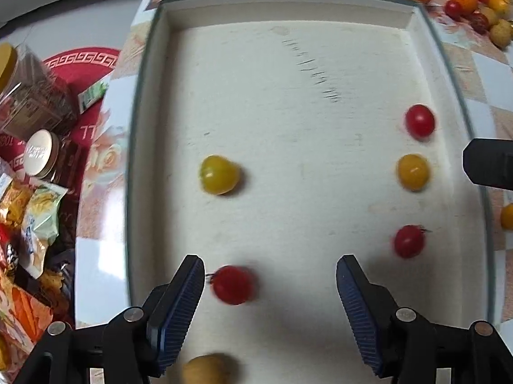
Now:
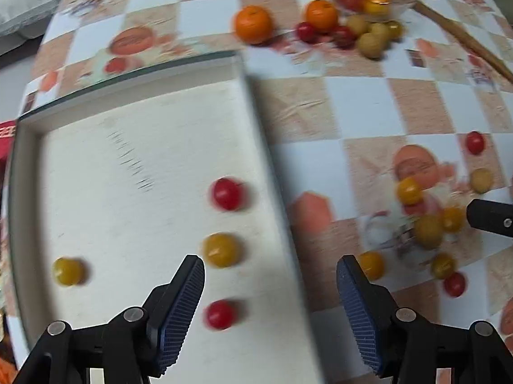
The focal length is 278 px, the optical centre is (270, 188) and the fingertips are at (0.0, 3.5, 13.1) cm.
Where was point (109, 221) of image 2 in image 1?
[284, 125]
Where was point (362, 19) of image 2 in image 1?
[492, 12]
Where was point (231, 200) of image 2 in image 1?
[425, 127]
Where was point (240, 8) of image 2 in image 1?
out of view
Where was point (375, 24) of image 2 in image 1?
[502, 20]
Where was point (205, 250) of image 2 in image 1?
[400, 170]
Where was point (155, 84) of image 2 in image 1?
[334, 8]
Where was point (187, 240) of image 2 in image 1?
[379, 159]
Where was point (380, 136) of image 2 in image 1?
[512, 112]
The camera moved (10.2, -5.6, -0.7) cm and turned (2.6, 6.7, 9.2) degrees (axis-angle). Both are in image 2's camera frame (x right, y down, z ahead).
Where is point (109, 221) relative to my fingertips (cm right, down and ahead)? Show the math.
In image 1: (284, 125)
Lens distortion: too large to triangulate
Estimated depth ≈ 18.1 cm
Right of the camera ≈ -12.0 cm
Down from the camera ≈ 2.4 cm
From the fingertips = (right, down, depth) - fingertips = (-12.0, 2.4, 18.1) - (0.0, 3.5, 13.1) = (-12.0, -1.1, 5.0) cm
Would closing now pinch that exact spot? no
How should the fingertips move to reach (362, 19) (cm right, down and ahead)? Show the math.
In image 1: (492, 12)
Lens distortion: too large to triangulate
Estimated depth ≈ 23.2 cm
Right of the camera ≈ 9.4 cm
Down from the camera ≈ -17.2 cm
From the fingertips = (right, down, depth) - fingertips = (9.4, -17.2, 23.2) - (0.0, 3.5, 13.1) = (9.4, -20.7, 10.1) cm
Would closing now pinch that exact spot? no
